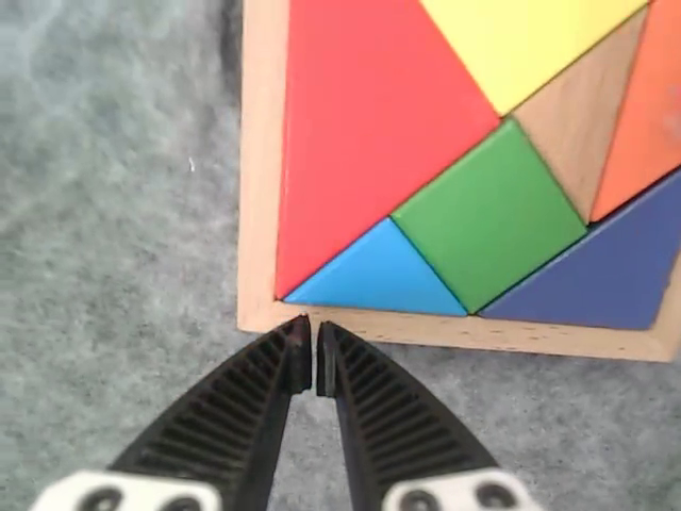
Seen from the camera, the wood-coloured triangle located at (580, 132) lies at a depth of 127 millimeters.
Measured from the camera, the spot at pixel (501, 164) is 129 millimeters away.
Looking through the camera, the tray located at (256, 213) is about 134 millimeters away.
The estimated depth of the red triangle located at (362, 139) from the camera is 128 millimeters.
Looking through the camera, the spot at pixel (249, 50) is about 122 millimeters away.
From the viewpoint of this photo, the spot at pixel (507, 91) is 124 millimeters away.
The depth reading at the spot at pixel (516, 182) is 131 millimeters.
